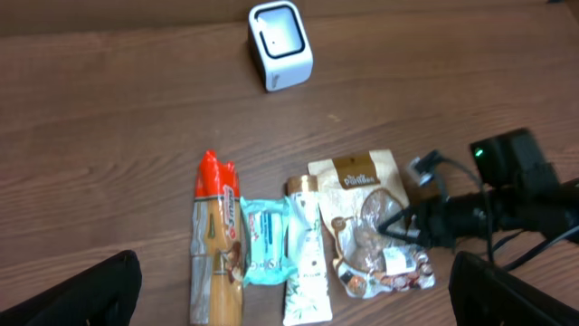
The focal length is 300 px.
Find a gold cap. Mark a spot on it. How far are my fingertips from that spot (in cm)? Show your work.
Where the fingertips would meet: pixel (288, 268), depth ≈ 9.5 cm
Gold cap: pixel (302, 184), depth ≈ 44.5 cm
Ahead = object depth − fingertip depth = 44.5 − 9.5 = 35.0 cm
Right of the fingertips ≈ 1.8 cm
Down from the fingertips ≈ -0.3 cm
Distance = √(ahead² + right² + down²) = √(35.0² + 1.8² + (-0.3)²) = 35.0 cm
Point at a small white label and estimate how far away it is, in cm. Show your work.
Pixel: (401, 263)
Edges: (397, 247), (401, 272)
Apparent size = √((401 − 397)² + (272 − 247)²) = 25 px
True size ≈ 3.9 cm
Depth = focal length × true size / apparent size = 300 × 3.9 / 25 = 46.8 cm
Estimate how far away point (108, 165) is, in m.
0.449
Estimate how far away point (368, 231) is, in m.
0.484
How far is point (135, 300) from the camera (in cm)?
9.2
